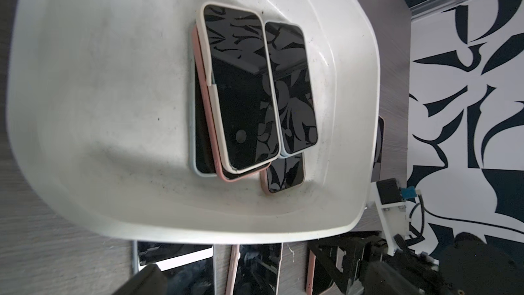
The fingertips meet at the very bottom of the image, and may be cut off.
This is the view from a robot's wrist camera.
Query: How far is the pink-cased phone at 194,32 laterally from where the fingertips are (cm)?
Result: 6.3 centimeters to the left.
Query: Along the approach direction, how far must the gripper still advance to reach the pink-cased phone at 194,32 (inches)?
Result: 6.9 inches.
